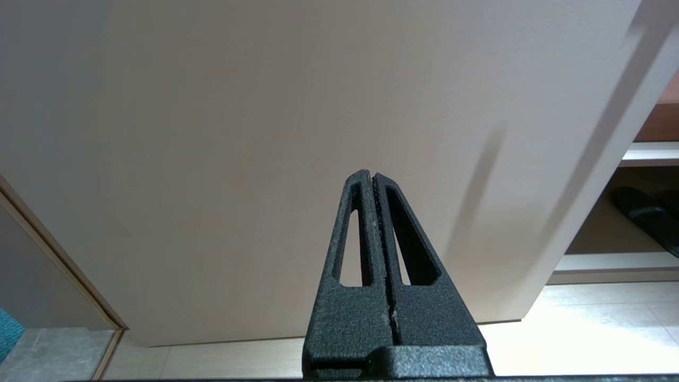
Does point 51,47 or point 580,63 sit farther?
point 580,63

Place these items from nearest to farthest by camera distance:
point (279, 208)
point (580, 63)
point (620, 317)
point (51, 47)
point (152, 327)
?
point (51, 47)
point (580, 63)
point (279, 208)
point (152, 327)
point (620, 317)

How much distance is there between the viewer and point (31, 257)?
25.70 inches

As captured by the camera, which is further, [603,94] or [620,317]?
[620,317]

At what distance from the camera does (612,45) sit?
1.376ft

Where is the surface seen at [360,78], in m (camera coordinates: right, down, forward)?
(0.027, -0.145, 0.425)

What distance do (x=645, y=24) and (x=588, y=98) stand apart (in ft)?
0.311

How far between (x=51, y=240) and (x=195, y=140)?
379mm

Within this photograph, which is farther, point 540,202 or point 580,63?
point 540,202

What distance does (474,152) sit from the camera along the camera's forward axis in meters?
0.507

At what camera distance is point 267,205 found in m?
0.546

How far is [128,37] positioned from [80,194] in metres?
0.266

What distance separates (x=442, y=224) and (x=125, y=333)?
2.576 ft

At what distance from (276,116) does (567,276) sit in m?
0.883

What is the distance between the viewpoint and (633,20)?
1.321ft

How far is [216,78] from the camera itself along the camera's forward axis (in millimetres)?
414

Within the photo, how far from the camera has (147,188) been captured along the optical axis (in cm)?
51.2

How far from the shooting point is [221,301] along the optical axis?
2.311 ft

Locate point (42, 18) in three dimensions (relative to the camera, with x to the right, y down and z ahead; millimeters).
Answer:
(-313, -188, 365)

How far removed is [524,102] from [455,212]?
20.3 cm

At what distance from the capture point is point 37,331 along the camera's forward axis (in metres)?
0.855

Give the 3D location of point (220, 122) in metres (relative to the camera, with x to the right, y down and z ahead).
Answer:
(-0.154, -0.096, 0.451)

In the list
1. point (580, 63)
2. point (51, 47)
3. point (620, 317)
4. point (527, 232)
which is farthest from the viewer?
point (620, 317)
